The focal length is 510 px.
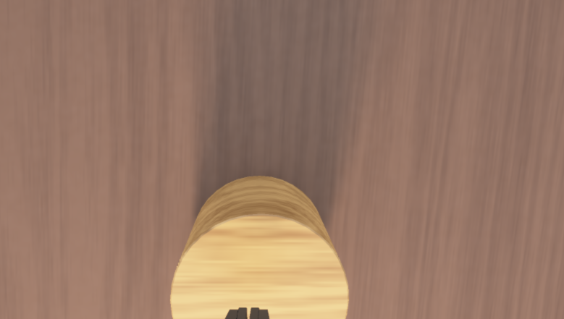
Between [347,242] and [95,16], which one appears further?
[347,242]

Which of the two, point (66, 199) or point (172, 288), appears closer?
point (172, 288)

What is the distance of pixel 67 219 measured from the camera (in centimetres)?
21.7

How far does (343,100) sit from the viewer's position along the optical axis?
21.4 cm

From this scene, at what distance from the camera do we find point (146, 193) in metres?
0.216

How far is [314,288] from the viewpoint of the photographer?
163mm

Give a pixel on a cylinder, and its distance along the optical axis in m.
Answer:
[260, 262], 0.161 m

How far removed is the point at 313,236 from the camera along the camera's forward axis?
160 millimetres

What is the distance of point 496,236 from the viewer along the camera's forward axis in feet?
0.747

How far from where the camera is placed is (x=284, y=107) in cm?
21.3

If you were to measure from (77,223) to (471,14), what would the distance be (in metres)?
0.187

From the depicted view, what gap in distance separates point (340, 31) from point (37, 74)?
4.89 inches

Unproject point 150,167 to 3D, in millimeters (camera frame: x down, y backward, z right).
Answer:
(3, -215, -55)

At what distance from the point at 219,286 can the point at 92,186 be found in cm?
8.5

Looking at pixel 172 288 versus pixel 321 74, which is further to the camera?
pixel 321 74

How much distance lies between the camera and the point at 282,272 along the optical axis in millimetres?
161

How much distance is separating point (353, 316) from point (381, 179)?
0.064 m

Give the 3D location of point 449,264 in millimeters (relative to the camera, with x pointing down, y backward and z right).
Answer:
(47, -229, 75)
